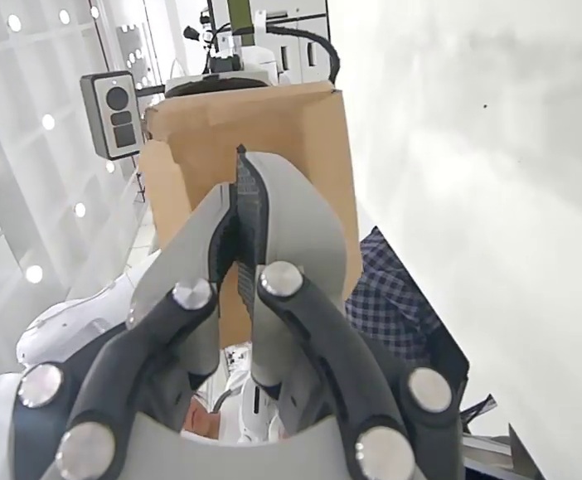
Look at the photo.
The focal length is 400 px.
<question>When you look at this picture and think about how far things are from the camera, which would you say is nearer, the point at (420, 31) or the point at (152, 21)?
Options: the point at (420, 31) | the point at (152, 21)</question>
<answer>the point at (420, 31)</answer>
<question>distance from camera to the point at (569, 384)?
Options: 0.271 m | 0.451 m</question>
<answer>0.271 m</answer>
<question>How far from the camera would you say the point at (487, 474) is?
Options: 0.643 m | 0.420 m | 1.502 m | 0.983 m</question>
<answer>0.643 m</answer>
